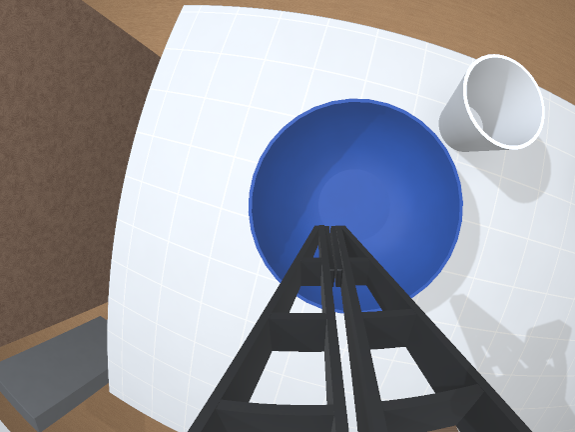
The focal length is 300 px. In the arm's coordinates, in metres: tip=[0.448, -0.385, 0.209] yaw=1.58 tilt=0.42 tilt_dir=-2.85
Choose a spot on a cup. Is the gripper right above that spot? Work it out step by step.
Cup: at (493, 107)
Where the gripper would land: (337, 211)
Error right in the image ≈ 0.160 m
Error up in the image ≈ 0.105 m
Image right, in the arm's axes = (cos(yaw), sin(yaw)) = (cos(1.58), sin(1.58)) = (-0.009, 1.000)
Image up, in the arm's axes = (-sin(yaw), cos(yaw)) = (-1.000, -0.009)
Move = error right · image right + error up · image up = 0.160 · (-0.009, 1.000) + 0.105 · (-1.000, -0.009) = (-0.106, 0.159) m
Goal = tip + move = (0.448, -0.385) + (-0.106, 0.159) = (0.342, -0.226) m
Distance to move = √((-0.106)² + 0.159²) = 0.191 m
Lined up (within 0.02 m)? 0.191 ≥ 0.02, so no
